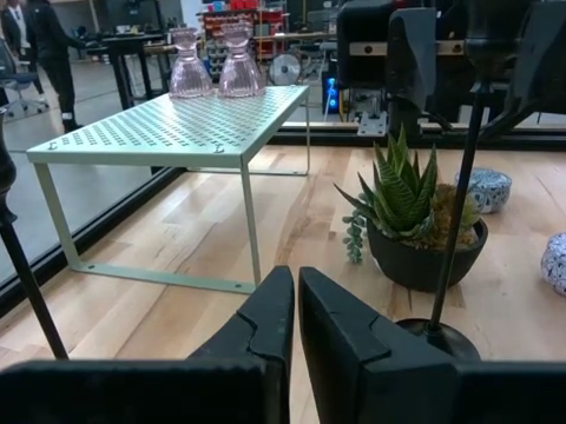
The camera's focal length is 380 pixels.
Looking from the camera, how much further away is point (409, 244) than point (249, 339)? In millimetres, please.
283 mm

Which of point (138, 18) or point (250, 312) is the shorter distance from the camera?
point (250, 312)

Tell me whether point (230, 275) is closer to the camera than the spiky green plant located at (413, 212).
no

